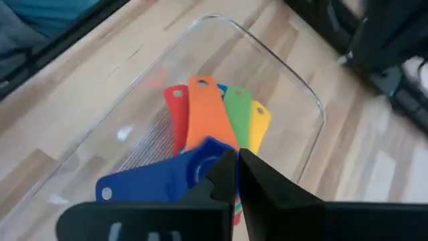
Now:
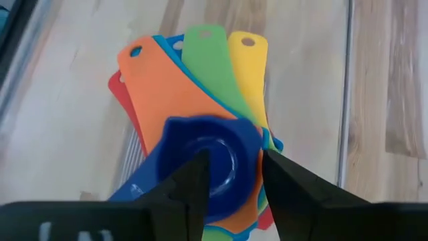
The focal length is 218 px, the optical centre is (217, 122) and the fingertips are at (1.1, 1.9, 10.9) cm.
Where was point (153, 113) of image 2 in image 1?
[200, 129]
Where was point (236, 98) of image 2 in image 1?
[246, 143]
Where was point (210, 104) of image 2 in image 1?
[233, 139]
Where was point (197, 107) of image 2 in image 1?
[225, 137]
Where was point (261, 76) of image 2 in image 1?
[260, 137]
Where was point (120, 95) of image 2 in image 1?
[171, 105]
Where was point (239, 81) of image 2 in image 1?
[249, 134]
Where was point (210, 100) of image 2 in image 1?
[233, 137]
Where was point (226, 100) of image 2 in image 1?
[241, 141]
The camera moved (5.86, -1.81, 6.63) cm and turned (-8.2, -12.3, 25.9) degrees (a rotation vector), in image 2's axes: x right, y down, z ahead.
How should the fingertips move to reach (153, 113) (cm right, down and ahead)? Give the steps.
Match in image 1: (200, 129)
Lens distortion: small
Corrected for the turn = (200, 129) rotated by (8.2, 12.3, -25.9) degrees = (243, 95)
Parallax in x = 243 - 153 = 90 px
Pixels from centre = 243 - 217 = 26 px
Depth = (focal length · move right - pixels from centre · move ahead) / parallax = (218 · 5.86 - 26 · 6.63) / 90 = (1277.48 - 172.38) / 90 = 1105.1 / 90 = 12.3 cm
Right of the camera = (x - centre x) · depth / focal length = (153 - 217) · 12.3 / 218 = -3.6 cm
Down from the camera = (y - centre y) · depth / focal length = (113 - 122) · 12.3 / 218 = -0.5 cm
Offset = (right, down, depth) - fingertips = (-3.6, -0.5, 12.3) - (1.1, 1.9, 10.9) = (-4.7, -2.4, 1.4) cm
Is that point where the fingertips would close? no
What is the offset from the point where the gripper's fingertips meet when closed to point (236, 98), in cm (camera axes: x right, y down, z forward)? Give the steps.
Match in image 1: (246, 143)
Lens distortion: small
Corrected for the turn = (246, 143) rotated by (8.2, 12.3, -25.9) degrees = (294, 86)
Parallax in x = 294 - 236 = 58 px
Pixels from centre = 294 - 217 = 77 px
Depth = (focal length · move right - pixels from centre · move ahead) / parallax = (218 · 5.86 - 77 · 6.63) / 58 = (1277.48 - 510.51) / 58 = 766.97 / 58 = 13.2 cm
Right of the camera = (x - centre x) · depth / focal length = (236 - 217) · 13.2 / 218 = 1.2 cm
Down from the camera = (y - centre y) · depth / focal length = (98 - 122) · 13.2 / 218 = -1.5 cm
Offset = (right, down, depth) - fingertips = (1.2, -1.5, 13.2) - (1.1, 1.9, 10.9) = (0.1, -3.4, 2.3) cm
Is that point where the fingertips would close? no
